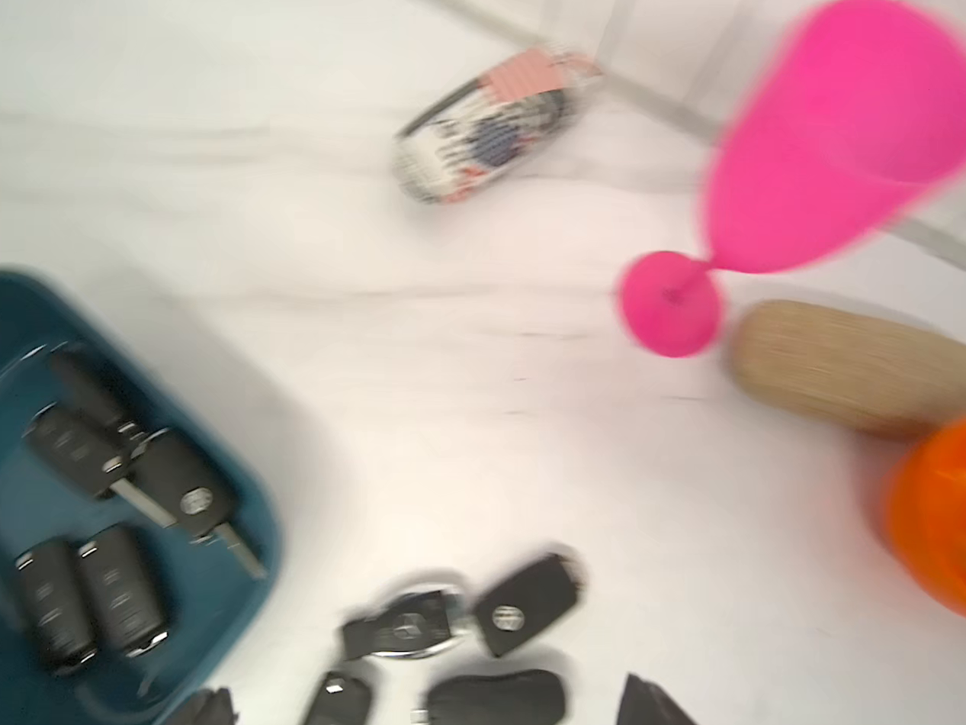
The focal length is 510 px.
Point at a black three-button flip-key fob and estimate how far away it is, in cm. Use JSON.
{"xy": [529, 601], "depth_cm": 29.6}
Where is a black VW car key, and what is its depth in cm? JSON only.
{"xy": [128, 607], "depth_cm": 28.2}
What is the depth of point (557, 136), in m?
0.400
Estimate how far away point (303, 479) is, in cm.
32.4
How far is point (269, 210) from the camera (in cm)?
37.2
